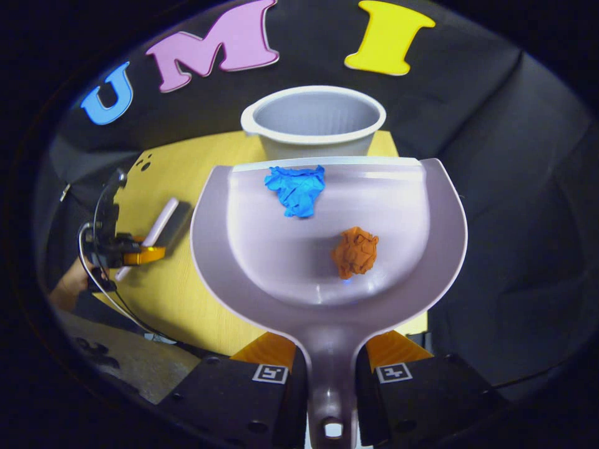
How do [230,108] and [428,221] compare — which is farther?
[230,108]

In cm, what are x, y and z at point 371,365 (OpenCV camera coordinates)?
(3.0, 7.5, 6.6)

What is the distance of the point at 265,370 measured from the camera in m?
0.064

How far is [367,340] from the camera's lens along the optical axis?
88 mm

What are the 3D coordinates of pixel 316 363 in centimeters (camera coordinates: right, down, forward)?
(0.5, 8.3, 8.0)

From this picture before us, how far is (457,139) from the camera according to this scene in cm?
48.7

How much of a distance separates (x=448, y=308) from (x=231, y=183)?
2.645ft

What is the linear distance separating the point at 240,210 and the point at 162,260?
0.445m

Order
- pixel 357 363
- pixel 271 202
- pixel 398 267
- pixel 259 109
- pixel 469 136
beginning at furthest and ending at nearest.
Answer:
pixel 469 136
pixel 259 109
pixel 271 202
pixel 398 267
pixel 357 363

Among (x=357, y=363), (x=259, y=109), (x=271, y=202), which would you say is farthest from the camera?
(x=259, y=109)

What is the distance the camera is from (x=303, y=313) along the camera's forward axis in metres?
0.131

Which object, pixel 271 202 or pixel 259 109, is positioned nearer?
pixel 271 202

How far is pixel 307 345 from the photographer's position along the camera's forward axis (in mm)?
92

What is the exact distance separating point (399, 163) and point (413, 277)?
0.112 m

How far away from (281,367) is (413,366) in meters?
0.058

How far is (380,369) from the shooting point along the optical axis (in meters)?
0.058

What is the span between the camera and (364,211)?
0.161 metres

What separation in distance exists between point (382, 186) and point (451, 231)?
0.074m

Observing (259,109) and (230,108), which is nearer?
(259,109)

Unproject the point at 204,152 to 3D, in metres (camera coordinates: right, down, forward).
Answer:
(-0.365, -0.302, 0.642)

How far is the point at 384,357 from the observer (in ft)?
0.235

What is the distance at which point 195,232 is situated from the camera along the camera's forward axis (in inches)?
5.46

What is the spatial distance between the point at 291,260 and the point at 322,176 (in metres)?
0.084
